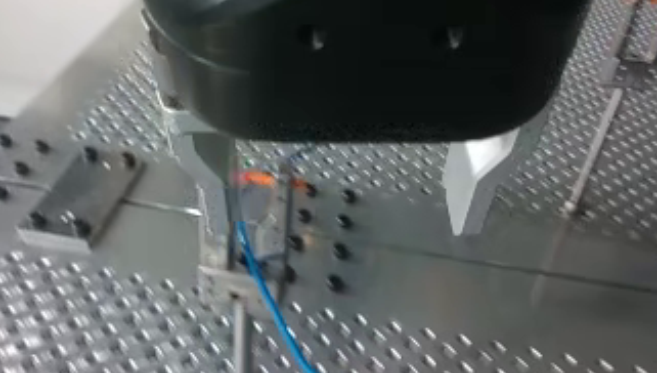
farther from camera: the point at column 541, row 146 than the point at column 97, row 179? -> Yes
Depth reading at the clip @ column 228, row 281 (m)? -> The distance from the camera to the clip @ column 228, row 281 is 0.228 m.
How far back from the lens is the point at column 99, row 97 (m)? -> Relative to the camera, the point at column 99, row 97 sits at a depth of 0.545 m.
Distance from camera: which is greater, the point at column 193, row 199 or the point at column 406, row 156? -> For the point at column 193, row 199 versus the point at column 406, row 156, the deeper object is the point at column 406, row 156.
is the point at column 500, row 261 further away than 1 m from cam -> No
